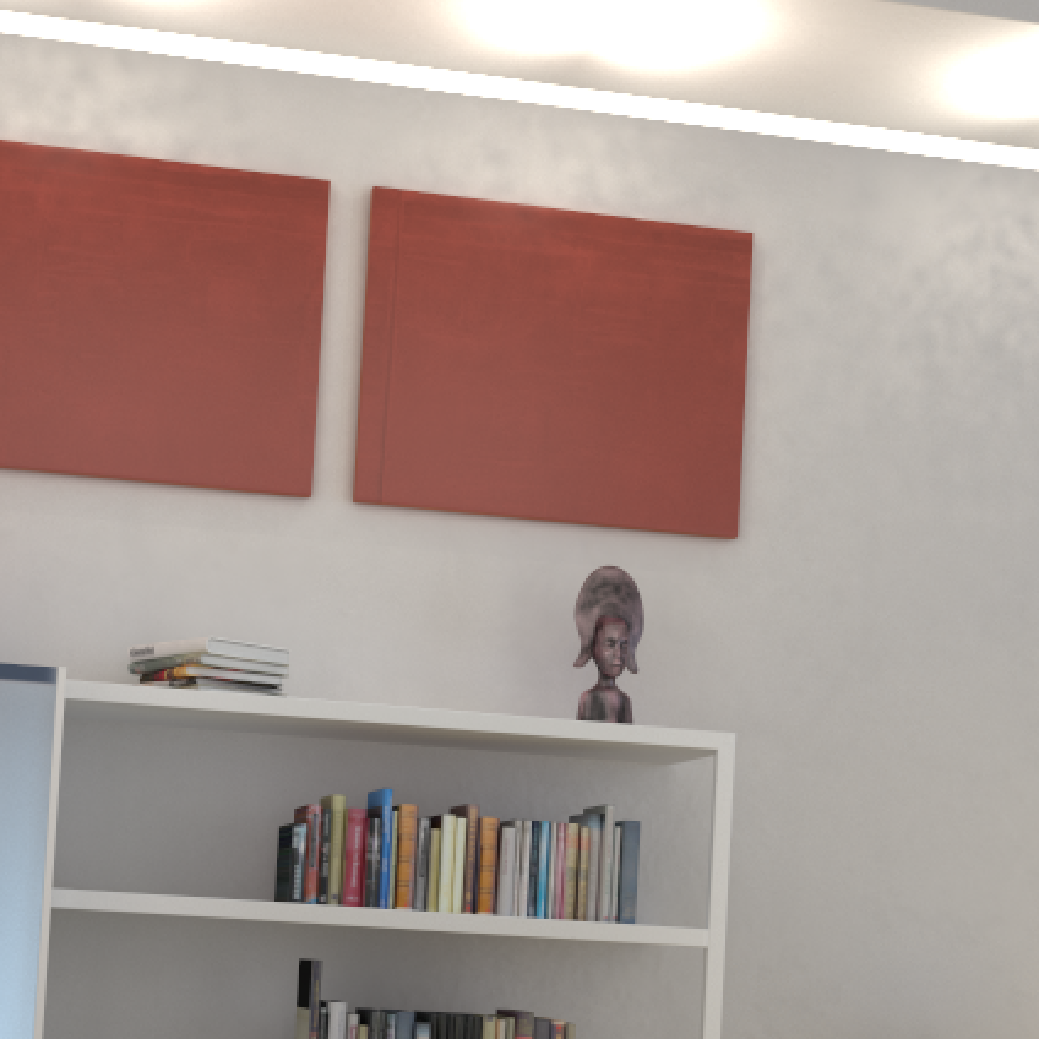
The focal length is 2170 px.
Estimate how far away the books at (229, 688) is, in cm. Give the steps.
Endpoints: (168, 685), (281, 693)
Actual size ≈ 26.7 cm
Apparent size = √((281 - 168)² + (693 - 685)²) = 113 px
Distance from the camera = focal length × actual size / apparent size = 2170 × 26.7 / 113 = 512.7 cm
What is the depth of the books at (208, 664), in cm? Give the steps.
Endpoints: (129, 663), (289, 666)
Actual size ≈ 37.9 cm
Apparent size = √((289 - 129)² + (666 - 663)²) = 160 px
Distance from the camera = focal length × actual size / apparent size = 2170 × 37.9 / 160 = 514.0 cm
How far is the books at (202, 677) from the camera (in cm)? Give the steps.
Endpoints: (140, 674), (284, 682)
Actual size ≈ 33.8 cm
Apparent size = √((284 - 140)² + (682 - 674)²) = 144 px
Distance from the camera = focal length × actual size / apparent size = 2170 × 33.8 / 144 = 509.3 cm
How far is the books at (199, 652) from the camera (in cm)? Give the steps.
Endpoints: (129, 650), (288, 651)
Actual size ≈ 37.5 cm
Apparent size = √((288 - 129)² + (651 - 650)²) = 159 px
Distance from the camera = focal length × actual size / apparent size = 2170 × 37.5 / 159 = 511.8 cm
